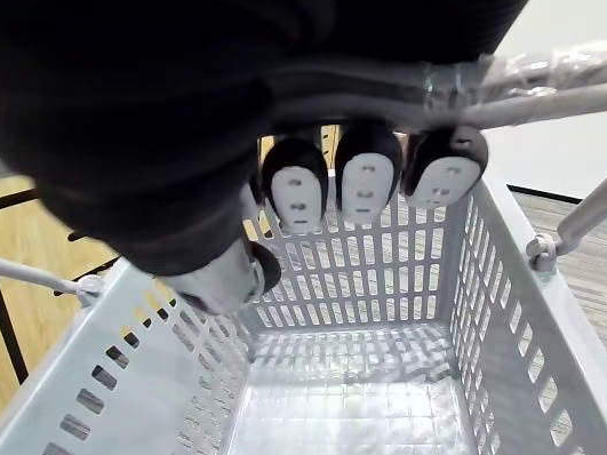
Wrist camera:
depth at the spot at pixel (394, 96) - 6.9 cm.
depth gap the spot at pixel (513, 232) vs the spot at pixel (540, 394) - 2.3 cm.
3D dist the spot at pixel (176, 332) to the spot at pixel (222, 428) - 10.7 cm.
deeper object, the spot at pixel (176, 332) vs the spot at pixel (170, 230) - The spot at pixel (176, 332).
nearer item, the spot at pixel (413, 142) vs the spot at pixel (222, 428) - The spot at pixel (413, 142).
